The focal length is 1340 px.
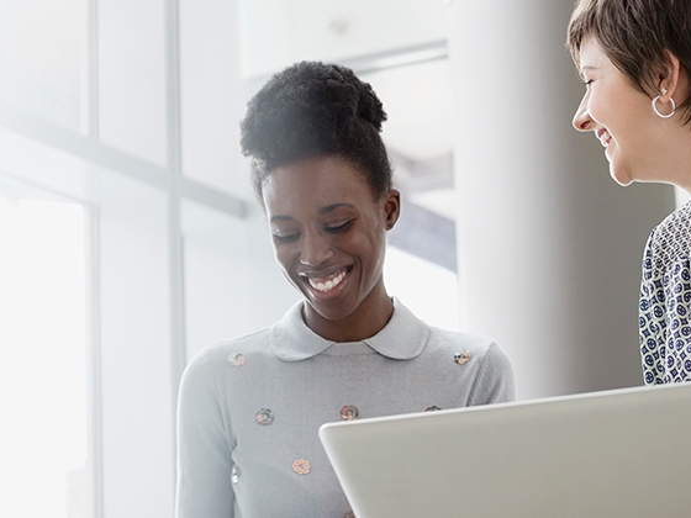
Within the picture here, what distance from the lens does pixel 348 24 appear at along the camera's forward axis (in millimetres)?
3484

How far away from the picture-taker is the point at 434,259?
4.15m

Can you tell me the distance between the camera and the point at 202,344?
254 cm

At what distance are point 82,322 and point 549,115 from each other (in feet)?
3.04

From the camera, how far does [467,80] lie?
265 cm

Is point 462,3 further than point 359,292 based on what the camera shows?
Yes

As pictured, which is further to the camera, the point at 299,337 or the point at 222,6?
the point at 222,6

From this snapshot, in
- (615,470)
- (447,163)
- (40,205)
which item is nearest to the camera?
(615,470)

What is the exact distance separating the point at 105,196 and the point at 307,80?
83cm

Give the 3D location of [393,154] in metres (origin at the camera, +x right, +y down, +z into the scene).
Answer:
(0.06, -0.14, 1.82)

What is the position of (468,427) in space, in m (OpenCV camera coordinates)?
(0.09, 0.13, 1.01)

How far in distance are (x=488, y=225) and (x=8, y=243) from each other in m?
0.90

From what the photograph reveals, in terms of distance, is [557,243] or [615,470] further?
[557,243]

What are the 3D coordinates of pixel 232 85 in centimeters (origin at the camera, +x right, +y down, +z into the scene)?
(-22, -34, 271)

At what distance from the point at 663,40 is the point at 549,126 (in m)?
1.14

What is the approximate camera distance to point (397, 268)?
384 centimetres

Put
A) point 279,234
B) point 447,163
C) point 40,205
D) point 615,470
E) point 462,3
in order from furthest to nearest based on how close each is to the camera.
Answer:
point 447,163, point 462,3, point 40,205, point 279,234, point 615,470

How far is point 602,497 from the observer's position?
3.31 ft

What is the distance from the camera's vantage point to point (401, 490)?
40.9 inches

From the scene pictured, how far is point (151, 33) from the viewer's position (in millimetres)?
2551

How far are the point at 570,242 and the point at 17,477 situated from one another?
104 cm

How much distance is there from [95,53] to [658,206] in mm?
1065

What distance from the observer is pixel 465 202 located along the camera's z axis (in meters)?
2.64
